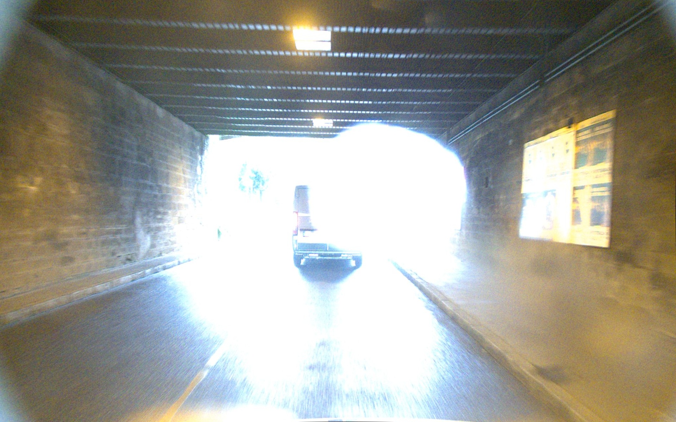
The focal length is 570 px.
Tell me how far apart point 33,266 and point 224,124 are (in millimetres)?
11379

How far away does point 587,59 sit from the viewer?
8737 millimetres

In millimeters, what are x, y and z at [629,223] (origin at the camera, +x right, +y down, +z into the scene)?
(3657, 196, 7265)

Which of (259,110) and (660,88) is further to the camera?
(259,110)

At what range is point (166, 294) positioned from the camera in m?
10.5

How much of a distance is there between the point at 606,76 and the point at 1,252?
356 inches

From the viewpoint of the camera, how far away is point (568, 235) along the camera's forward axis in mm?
9052

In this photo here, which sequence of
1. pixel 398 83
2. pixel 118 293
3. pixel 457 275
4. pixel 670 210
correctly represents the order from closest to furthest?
pixel 670 210, pixel 118 293, pixel 457 275, pixel 398 83

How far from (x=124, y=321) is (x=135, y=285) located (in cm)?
387

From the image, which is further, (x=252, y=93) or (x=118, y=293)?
(x=252, y=93)

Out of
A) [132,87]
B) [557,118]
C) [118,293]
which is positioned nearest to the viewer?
[557,118]

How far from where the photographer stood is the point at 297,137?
22.9 meters

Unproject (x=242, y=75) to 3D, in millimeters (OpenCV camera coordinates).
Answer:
(-2469, -3069, 13870)

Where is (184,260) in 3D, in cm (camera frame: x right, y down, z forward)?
(-441, 139, 1577)

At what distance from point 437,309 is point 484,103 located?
7.65m

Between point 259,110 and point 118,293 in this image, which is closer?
point 118,293

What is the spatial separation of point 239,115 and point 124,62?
6104 millimetres

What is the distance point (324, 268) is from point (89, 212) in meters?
6.33

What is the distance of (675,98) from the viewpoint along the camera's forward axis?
6.39 m

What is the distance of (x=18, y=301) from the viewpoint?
850 cm

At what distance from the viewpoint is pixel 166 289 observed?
11052mm

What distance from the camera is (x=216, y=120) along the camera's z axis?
1991 centimetres

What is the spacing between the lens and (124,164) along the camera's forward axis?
13.2 metres
